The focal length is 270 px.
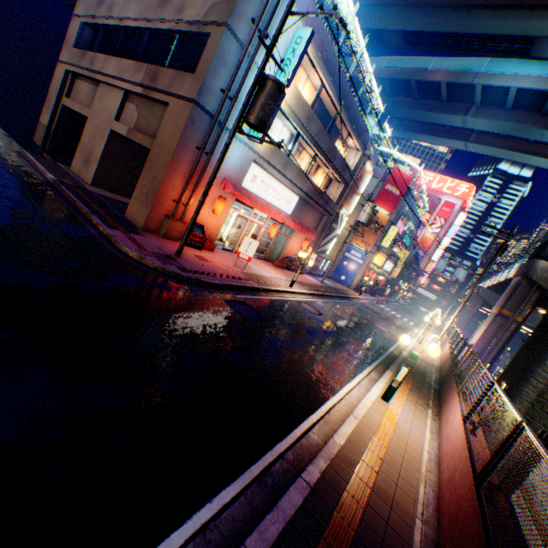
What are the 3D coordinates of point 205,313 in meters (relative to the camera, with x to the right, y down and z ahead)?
(-1.99, 1.16, 8.02)

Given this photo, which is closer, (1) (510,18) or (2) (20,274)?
(2) (20,274)

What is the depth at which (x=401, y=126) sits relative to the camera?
4091 centimetres

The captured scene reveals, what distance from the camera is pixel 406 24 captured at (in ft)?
82.8

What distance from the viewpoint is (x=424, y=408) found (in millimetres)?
8867

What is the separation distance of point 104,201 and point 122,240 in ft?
17.7

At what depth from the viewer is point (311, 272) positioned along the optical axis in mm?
26188

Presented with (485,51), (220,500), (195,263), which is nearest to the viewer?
(220,500)

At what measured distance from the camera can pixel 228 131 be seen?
42.0 ft

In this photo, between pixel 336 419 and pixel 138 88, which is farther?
pixel 138 88

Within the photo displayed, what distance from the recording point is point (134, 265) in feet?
28.7

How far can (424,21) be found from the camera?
24.1 meters

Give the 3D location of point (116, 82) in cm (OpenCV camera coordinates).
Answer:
(-831, -1012, 1448)

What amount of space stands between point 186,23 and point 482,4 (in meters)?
23.4

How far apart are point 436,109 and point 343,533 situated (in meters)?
42.1

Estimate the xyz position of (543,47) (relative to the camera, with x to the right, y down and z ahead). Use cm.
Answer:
(2230, -1875, 2269)

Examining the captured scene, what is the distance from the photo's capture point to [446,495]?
15.6ft

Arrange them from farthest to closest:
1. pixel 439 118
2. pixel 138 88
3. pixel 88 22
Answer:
1. pixel 439 118
2. pixel 88 22
3. pixel 138 88

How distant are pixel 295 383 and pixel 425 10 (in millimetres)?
32216

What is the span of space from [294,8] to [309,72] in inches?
148

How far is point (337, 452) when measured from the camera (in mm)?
4926

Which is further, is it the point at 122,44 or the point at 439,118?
the point at 439,118

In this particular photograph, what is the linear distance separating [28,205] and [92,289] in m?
5.39
